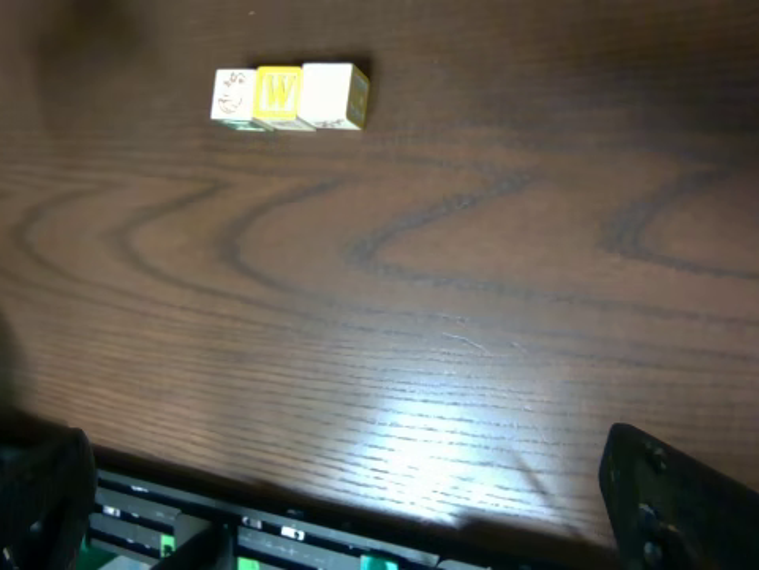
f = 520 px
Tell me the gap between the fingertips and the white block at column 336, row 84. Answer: I estimate 23.1cm.
